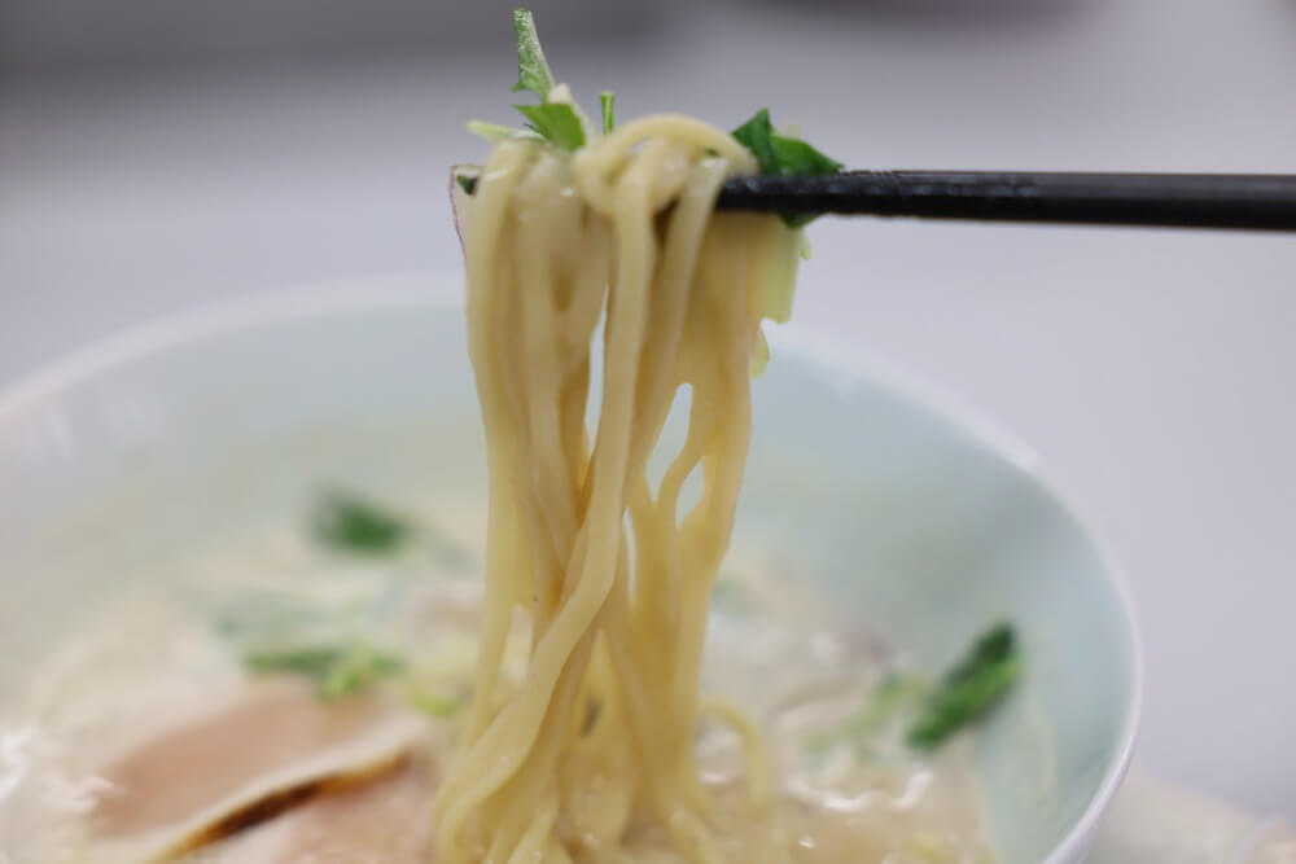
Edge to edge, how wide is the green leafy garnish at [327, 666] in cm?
about 0.8 cm
